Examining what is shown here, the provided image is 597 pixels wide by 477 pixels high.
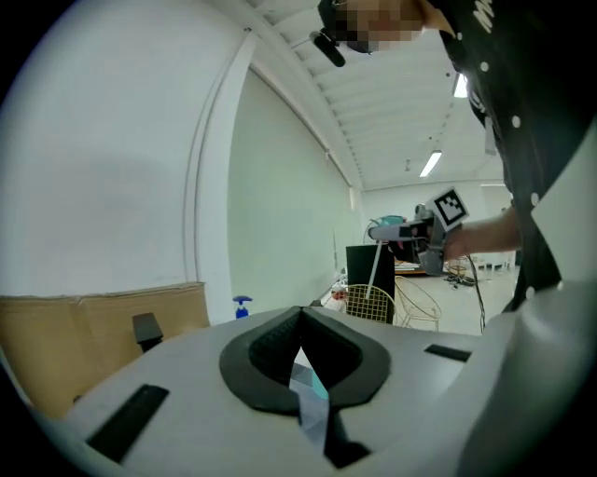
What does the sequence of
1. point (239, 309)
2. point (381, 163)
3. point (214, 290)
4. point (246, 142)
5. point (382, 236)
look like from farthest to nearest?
1. point (381, 163)
2. point (246, 142)
3. point (214, 290)
4. point (239, 309)
5. point (382, 236)

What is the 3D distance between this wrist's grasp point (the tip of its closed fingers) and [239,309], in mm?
275

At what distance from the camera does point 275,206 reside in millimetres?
944

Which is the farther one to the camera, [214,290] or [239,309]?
[214,290]

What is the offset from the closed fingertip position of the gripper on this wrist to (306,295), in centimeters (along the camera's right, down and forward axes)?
(5.0, 47.1, 109.3)

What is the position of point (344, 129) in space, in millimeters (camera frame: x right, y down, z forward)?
(706, -1713, 1856)

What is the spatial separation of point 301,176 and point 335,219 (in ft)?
3.275

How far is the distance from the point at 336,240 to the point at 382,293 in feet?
3.863

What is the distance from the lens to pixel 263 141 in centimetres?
86.8

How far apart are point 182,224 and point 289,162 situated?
41.26 inches

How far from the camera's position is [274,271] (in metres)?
0.888

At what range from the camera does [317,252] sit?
146.2 centimetres

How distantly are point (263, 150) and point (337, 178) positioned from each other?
188.6 centimetres

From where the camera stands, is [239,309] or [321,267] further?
[321,267]

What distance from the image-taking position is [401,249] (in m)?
0.281

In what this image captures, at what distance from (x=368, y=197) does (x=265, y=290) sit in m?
4.119

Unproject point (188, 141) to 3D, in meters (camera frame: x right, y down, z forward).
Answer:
(-0.349, -0.303, 0.324)

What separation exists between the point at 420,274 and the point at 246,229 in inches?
164.65

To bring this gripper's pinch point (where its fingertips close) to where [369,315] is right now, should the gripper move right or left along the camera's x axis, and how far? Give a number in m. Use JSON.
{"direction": "right", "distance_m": 0.561}

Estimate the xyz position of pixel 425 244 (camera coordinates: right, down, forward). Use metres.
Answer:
(0.260, 0.015, 0.235)

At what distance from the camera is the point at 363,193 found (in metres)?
3.973

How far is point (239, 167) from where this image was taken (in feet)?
2.280

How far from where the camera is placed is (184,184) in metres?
0.325

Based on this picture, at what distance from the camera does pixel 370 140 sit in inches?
81.00

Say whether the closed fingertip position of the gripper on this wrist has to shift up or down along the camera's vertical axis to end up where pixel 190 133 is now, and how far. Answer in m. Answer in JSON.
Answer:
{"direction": "up", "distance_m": 0.387}

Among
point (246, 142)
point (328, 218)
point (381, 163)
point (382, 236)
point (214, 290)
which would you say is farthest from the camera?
point (381, 163)
